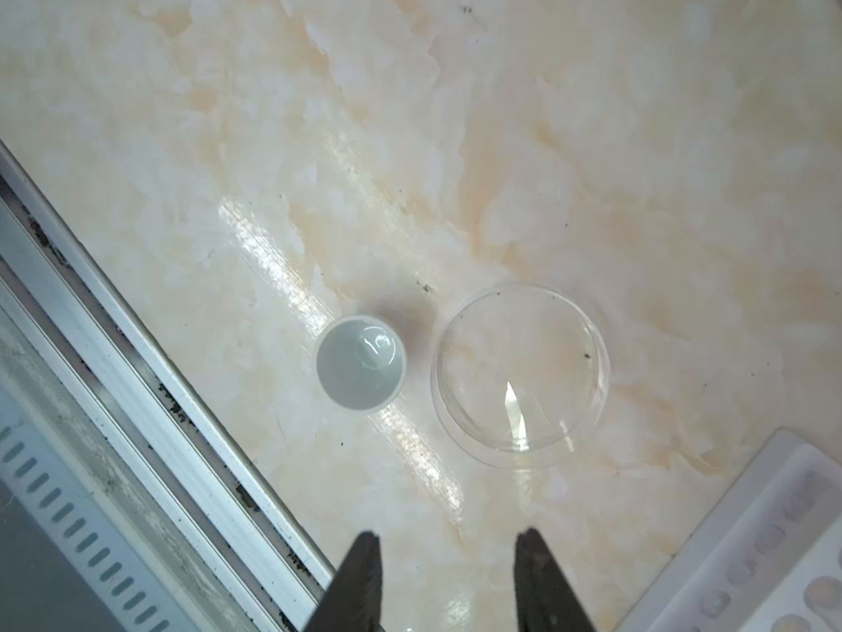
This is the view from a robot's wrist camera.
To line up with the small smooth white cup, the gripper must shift left.
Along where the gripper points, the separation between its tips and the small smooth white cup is 4.6 inches.
